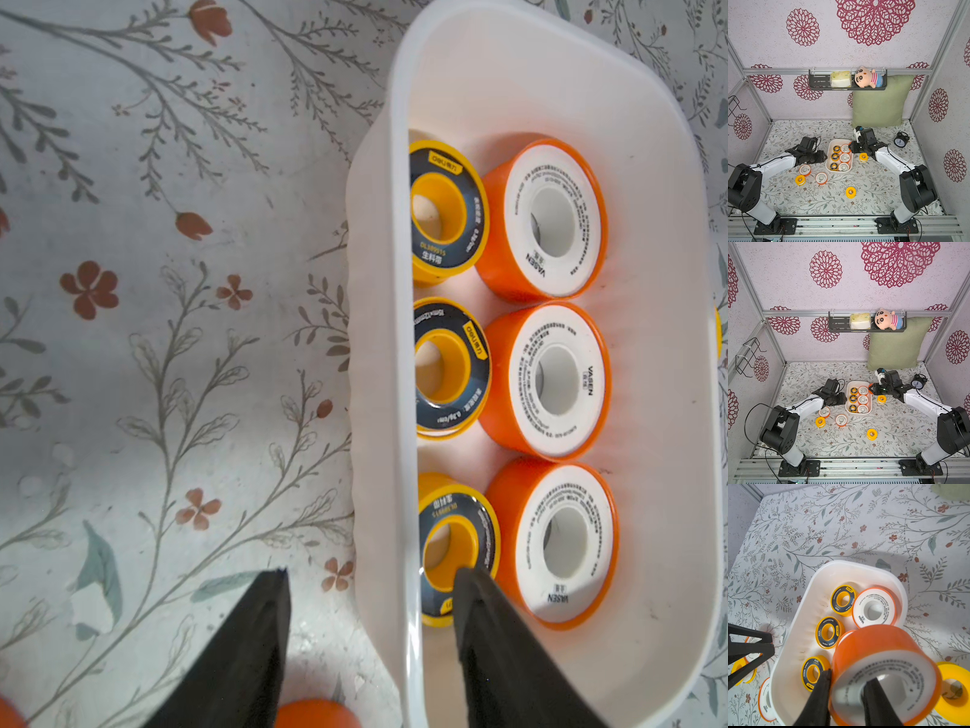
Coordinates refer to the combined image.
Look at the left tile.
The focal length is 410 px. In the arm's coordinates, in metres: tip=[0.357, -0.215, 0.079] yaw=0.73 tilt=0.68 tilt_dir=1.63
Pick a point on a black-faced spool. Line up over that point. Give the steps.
Black-faced spool: pixel (451, 547)
Going straight down, the gripper lands at: (300, 505)
Gap right in the picture ≈ 0.065 m
Gap up in the picture ≈ -0.023 m
Picture right, in the arm's axes = (cos(yaw), sin(yaw)) = (cos(0.73), sin(0.73)) = (0.745, 0.667)
Picture up, in the arm's axes = (-sin(yaw), cos(yaw)) = (-0.667, 0.745)
Move = gap right * picture right + gap up * picture up = 0.065 * (0.745, 0.667) + (-0.023) * (-0.667, 0.745) = (0.064, 0.026) m
Goal = tip + move = (0.357, -0.215) + (0.064, 0.026) = (0.421, -0.189) m
Length of the move = sqrt(0.064^2 + 0.026^2) = 0.069 m
Lined up before moving (within 0.02 m)? 0.069 >= 0.02, so no
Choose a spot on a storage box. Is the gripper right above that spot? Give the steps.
Storage box: pixel (654, 378)
Going straight down, the gripper lands at: (300, 505)
Gap right in the picture ≈ 0.167 m
Gap up in the picture ≈ 0.047 m
Picture right, in the arm's axes = (cos(yaw), sin(yaw)) = (cos(0.73), sin(0.73)) = (0.745, 0.667)
Picture up, in the arm's axes = (-sin(yaw), cos(yaw)) = (-0.667, 0.745)
Move = gap right * picture right + gap up * picture up = 0.167 * (0.745, 0.667) + 0.047 * (-0.667, 0.745) = (0.093, 0.146) m
Goal = tip + move = (0.357, -0.215) + (0.093, 0.146) = (0.450, -0.069) m
Length of the move = sqrt(0.093^2 + 0.146^2) = 0.173 m
Lined up (within 0.02 m)? 0.173 >= 0.02, so no
